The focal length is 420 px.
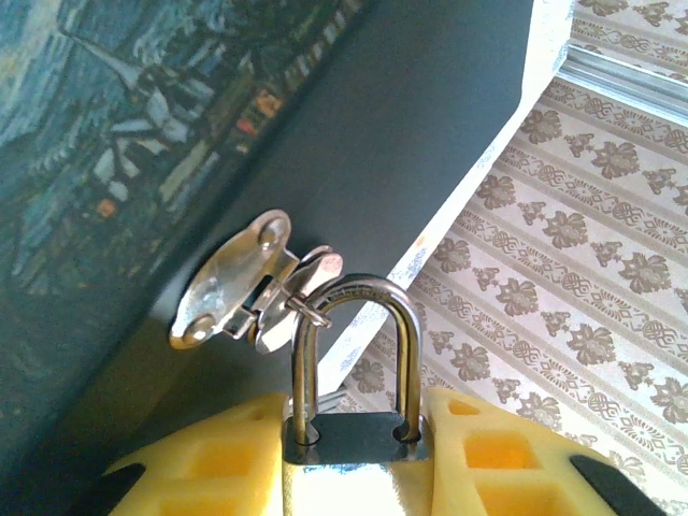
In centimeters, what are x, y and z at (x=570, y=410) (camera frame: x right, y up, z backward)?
(36.1, -24.5, -67.3)

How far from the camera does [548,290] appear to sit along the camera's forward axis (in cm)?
71.1

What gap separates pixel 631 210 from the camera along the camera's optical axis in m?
0.681

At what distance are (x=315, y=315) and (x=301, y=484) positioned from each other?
0.028m

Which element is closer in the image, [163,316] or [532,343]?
[163,316]

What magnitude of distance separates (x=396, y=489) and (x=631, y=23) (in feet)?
2.488

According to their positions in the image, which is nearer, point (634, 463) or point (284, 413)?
point (284, 413)

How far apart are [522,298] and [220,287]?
73.9cm

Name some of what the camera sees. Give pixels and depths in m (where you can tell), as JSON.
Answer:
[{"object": "shiny hasp", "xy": [232, 286], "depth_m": 0.064}, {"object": "dark blue box", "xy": [376, 130]}, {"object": "padlock", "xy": [360, 442], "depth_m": 0.076}]

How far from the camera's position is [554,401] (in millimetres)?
684

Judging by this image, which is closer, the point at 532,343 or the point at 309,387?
the point at 309,387

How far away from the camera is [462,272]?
772 millimetres

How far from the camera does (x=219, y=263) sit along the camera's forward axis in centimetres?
6.2

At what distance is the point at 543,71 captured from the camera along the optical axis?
0.649 m

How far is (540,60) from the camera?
60.5cm

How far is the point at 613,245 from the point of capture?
0.684 meters

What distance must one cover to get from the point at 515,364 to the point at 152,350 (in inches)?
29.25

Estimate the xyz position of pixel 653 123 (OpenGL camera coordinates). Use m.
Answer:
(0.507, 0.225, -0.687)
